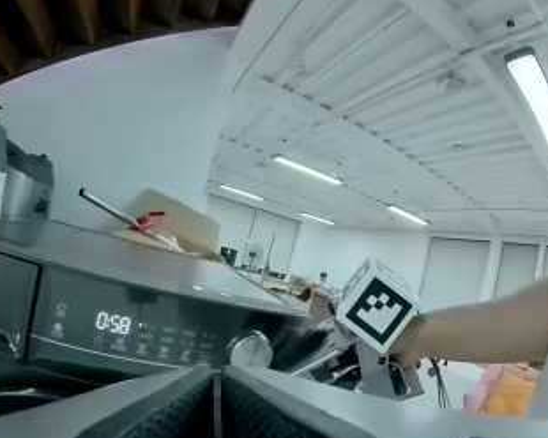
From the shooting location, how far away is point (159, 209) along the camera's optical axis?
5.133 ft

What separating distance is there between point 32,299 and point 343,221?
6.567m

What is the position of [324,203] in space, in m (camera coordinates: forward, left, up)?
(5.847, -1.081, 0.323)

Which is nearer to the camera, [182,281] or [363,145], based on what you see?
[182,281]

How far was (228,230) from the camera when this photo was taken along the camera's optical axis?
20.139 feet

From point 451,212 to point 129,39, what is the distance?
5247 millimetres

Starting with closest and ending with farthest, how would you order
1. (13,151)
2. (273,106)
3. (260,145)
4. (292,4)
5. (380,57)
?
(13,151) < (292,4) < (380,57) < (273,106) < (260,145)

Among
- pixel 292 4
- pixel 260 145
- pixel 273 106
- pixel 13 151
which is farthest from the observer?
pixel 260 145

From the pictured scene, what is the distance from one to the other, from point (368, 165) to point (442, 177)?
3.419 feet

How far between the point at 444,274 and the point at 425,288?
491mm

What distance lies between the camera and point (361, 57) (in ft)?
6.493

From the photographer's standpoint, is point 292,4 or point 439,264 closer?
point 292,4

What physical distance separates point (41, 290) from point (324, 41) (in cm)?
231.8

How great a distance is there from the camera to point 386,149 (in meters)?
3.274

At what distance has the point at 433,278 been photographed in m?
5.373

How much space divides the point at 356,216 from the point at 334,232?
768mm

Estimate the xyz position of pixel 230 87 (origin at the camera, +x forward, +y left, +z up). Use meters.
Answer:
(2.245, 0.346, 1.177)

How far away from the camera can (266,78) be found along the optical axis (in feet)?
8.237

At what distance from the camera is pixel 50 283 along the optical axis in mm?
227

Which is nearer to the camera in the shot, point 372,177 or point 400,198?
point 372,177

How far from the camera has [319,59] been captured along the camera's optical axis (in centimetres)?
211.6

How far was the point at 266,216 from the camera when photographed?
6.419 meters

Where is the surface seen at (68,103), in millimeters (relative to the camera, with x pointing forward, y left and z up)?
(1280, 1229, 759)
